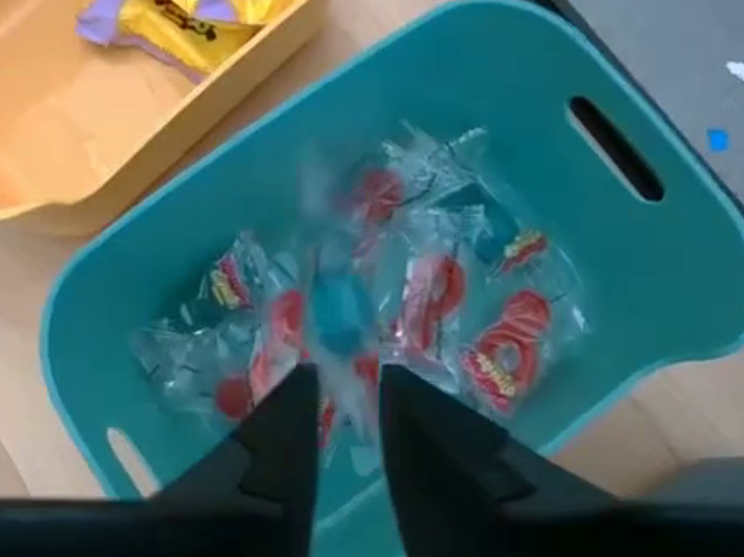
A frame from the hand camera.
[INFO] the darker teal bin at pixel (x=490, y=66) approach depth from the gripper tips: 12.9 cm.
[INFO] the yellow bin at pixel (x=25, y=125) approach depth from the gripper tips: 17.7 cm.
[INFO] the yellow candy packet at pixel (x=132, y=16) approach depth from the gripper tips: 18.3 cm.
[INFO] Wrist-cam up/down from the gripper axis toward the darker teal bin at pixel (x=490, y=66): Up.
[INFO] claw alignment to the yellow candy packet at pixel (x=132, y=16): 8.5 cm left; 8.1 cm up.
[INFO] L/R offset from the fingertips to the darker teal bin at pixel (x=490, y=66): 6.2 cm right.
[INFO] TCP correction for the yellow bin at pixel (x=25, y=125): 13.9 cm left; 3.4 cm up.
